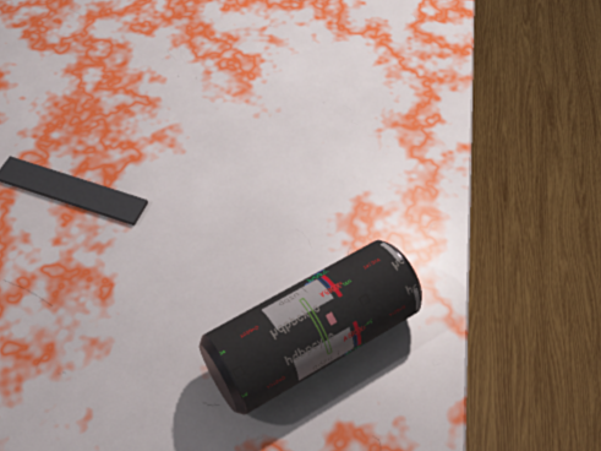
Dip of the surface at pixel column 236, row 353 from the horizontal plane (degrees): 8
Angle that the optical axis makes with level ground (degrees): 56
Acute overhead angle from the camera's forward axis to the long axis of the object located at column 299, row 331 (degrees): 57
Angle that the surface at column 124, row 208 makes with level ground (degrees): 0
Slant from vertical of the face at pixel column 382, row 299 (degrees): 50
